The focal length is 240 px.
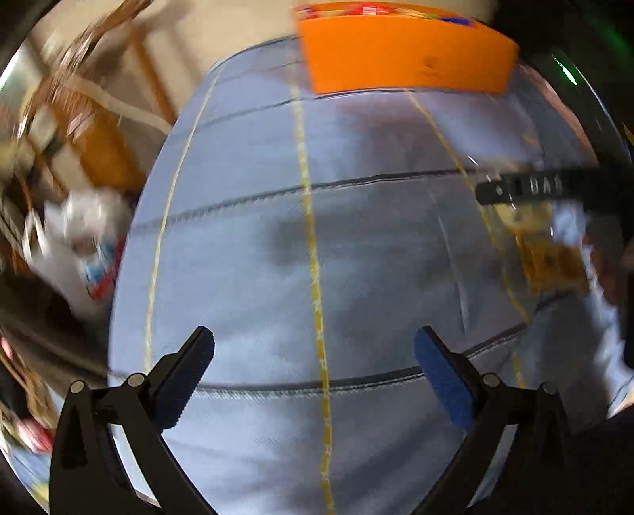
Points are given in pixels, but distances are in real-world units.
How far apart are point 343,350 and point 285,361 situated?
3.6cm

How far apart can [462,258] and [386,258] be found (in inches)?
2.19

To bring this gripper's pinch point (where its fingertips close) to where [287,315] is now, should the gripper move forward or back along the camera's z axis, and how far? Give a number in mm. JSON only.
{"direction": "forward", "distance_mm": 22}

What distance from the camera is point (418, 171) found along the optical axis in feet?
0.60

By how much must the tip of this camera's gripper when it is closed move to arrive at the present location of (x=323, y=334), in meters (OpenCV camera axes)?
(0.007, 0.009, 0.013)

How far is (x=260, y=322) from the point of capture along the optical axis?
0.15 meters

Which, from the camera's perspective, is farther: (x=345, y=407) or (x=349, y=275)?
(x=349, y=275)

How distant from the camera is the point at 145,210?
224 millimetres

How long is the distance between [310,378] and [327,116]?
0.823 ft

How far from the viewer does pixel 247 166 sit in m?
0.22

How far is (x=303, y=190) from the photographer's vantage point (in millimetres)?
192

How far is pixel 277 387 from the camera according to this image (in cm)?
13.4

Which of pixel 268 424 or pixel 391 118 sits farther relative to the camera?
pixel 391 118

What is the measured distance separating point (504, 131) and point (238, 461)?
0.41 m

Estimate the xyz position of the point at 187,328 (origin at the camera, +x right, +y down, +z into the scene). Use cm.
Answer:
(-9.3, 4.8, 15.9)

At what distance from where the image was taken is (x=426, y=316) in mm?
137

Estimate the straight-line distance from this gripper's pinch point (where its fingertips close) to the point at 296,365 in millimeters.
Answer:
30

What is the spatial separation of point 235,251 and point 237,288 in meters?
0.03

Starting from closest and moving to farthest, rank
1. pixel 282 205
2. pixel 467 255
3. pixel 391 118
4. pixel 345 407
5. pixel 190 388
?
pixel 190 388
pixel 345 407
pixel 467 255
pixel 282 205
pixel 391 118

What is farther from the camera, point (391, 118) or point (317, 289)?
point (391, 118)

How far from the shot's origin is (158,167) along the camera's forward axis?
0.25 m

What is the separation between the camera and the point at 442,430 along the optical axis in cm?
10.5

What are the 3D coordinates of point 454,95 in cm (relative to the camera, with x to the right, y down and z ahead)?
(19.1, -22.7, 23.2)

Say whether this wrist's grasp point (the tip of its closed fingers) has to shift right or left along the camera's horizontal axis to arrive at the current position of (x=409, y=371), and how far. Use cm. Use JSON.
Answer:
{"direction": "right", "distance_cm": 5.7}

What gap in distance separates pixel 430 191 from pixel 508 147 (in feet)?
0.47

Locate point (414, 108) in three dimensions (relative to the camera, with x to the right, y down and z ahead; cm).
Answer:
(11.7, -17.8, 22.4)

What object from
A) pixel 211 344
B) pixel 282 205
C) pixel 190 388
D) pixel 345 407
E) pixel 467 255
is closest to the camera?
pixel 190 388
